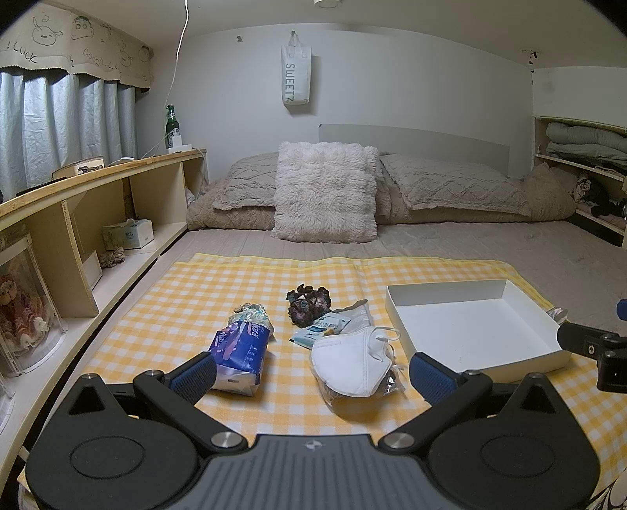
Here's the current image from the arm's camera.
What's the distance between the fluffy cushion seen at (325, 192) and the bed seen at (489, 243)? 63.2 cm
Is it the dark purplish scrunchie seen at (307, 304) or the white face mask seen at (349, 363) that's closer to the camera? the white face mask
Which sits in front relative to the camera, point (310, 96) or the bed seen at (489, 243)? the bed seen at (489, 243)
Which is at less depth: the fluffy cushion seen at (325, 192) or the blue tissue pack seen at (240, 351)? the blue tissue pack
Pick the nearer of point (160, 149) and point (111, 189). point (111, 189)
